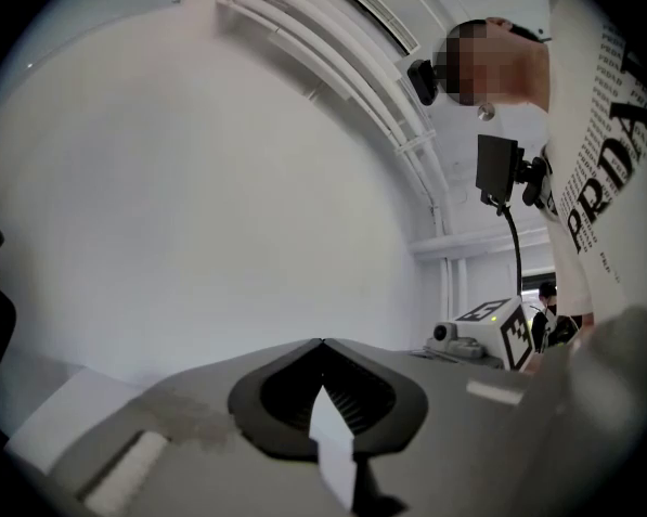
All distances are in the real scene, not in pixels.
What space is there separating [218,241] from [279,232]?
27.7cm

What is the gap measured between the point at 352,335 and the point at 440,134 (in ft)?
8.14

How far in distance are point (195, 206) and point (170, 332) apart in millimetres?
483

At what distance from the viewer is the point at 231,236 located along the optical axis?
608 mm

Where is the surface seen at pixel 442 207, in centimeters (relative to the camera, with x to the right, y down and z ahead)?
(151.6, -63.4, 177.5)

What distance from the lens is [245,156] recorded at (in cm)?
66.8

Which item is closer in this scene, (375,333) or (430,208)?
(375,333)

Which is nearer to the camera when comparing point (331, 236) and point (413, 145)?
point (331, 236)

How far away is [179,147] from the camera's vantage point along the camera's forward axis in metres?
0.47

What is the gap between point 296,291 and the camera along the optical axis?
77.7cm

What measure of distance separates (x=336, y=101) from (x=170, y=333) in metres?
2.17

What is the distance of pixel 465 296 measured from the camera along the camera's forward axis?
1.42m

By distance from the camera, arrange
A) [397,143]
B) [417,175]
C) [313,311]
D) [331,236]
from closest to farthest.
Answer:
[313,311] < [331,236] < [397,143] < [417,175]

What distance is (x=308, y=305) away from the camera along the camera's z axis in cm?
81.0

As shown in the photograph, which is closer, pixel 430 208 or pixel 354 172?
pixel 354 172

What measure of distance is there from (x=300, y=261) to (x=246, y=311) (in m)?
0.35

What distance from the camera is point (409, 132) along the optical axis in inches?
49.47

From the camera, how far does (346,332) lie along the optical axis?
96.1cm

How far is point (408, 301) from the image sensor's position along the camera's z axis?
1.59 meters

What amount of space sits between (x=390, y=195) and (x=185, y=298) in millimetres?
1856

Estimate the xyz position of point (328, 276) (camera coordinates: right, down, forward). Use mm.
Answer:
(31, 105, 921)

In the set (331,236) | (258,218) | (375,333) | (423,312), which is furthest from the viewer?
(423,312)

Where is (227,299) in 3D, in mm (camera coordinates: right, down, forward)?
(-374, 163, 571)
